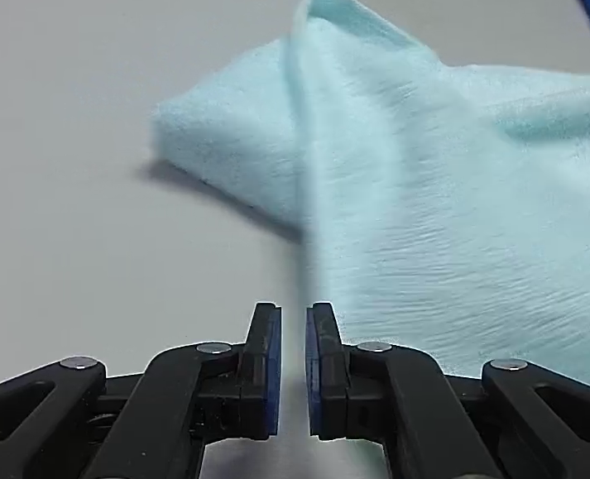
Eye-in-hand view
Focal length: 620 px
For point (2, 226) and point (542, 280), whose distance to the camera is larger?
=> Probably point (2, 226).
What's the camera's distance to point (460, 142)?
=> It's about 220 millimeters away.
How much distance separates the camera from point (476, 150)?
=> Depth: 219 millimeters.
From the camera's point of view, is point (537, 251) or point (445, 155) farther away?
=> The more distant is point (445, 155).
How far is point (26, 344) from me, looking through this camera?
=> Roughly 183 millimeters from the viewpoint.
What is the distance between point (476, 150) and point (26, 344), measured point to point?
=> Best guess: 168 millimeters.
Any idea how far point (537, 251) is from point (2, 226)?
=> That's roughly 190 millimeters.
